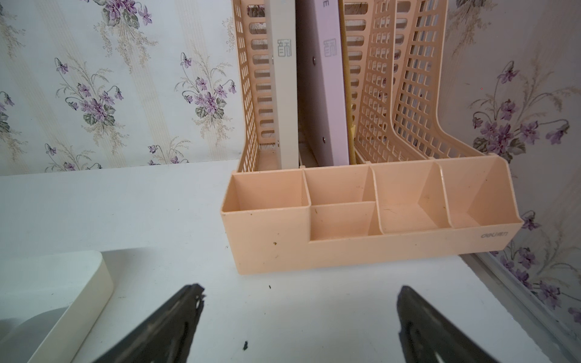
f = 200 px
(1) Along the gripper's forward direction, how far do the fingertips have left to the tall peach lattice file organiser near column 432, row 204? Use a full sentence.
Solution: The along-axis distance from the fingertips to the tall peach lattice file organiser works out to 6in.
(2) From the jaws, how far left or right is the tall peach lattice file organiser? Use a full sentence.
Solution: To be in line with the tall peach lattice file organiser, the fingertips should slide 7in to the right.
(3) Check whether the shallow white tray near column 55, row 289 sits less than 5.1in away from the jaw tips.
Solution: No
